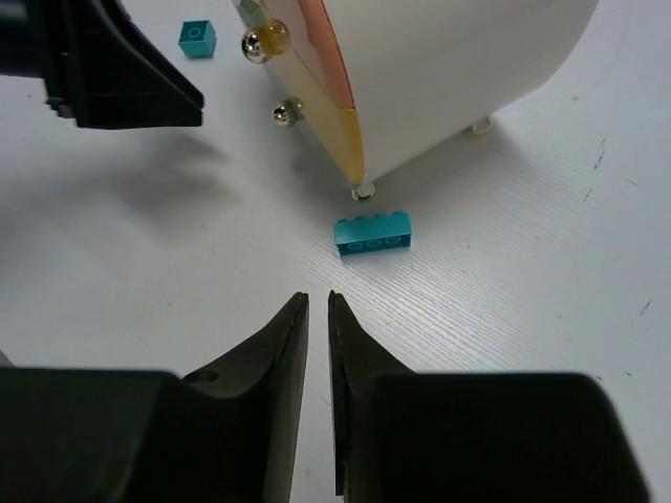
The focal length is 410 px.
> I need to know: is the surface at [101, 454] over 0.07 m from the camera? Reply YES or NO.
NO.
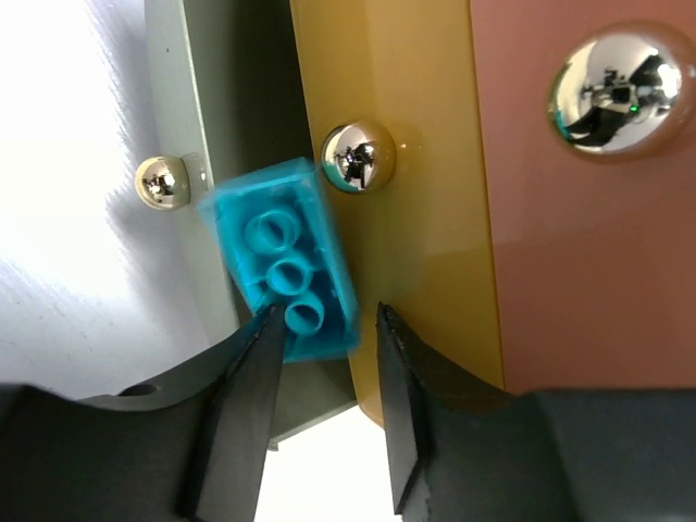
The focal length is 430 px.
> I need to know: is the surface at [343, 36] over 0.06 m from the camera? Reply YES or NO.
YES.
